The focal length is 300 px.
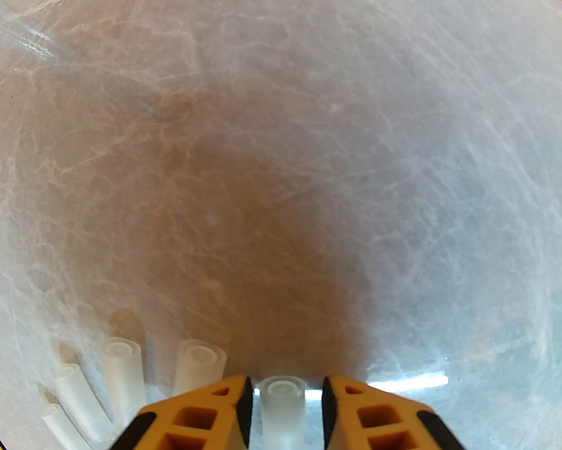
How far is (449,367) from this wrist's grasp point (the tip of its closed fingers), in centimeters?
7.4

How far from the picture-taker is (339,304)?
0.089 metres

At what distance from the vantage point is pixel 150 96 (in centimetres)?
7.9

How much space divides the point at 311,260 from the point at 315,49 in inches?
2.60

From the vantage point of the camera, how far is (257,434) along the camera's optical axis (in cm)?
9.7

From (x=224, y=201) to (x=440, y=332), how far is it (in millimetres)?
88

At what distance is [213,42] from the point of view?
0.252 ft

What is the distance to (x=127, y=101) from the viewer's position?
79mm

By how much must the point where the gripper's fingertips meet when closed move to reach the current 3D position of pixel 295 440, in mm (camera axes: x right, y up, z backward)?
(11, -32, 0)

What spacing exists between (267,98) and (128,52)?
5.5cm

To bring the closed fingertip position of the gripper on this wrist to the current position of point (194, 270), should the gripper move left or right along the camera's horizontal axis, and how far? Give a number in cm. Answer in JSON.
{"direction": "left", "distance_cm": 2.1}

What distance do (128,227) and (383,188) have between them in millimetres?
80

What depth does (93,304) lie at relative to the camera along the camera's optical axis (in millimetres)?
89

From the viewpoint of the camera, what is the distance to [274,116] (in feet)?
0.266

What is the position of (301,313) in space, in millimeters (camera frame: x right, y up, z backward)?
(7, -24, -90)

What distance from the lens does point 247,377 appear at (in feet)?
0.275

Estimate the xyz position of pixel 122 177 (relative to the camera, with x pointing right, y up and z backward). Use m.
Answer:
(-0.050, 0.019, -0.083)

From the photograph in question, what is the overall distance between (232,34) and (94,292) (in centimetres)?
9.9

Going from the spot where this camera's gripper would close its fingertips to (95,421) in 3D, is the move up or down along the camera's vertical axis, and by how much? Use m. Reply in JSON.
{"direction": "down", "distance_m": 0.036}

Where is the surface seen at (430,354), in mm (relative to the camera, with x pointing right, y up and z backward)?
(57, -44, -93)

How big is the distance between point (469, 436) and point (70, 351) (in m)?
0.202

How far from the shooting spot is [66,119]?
7.9cm
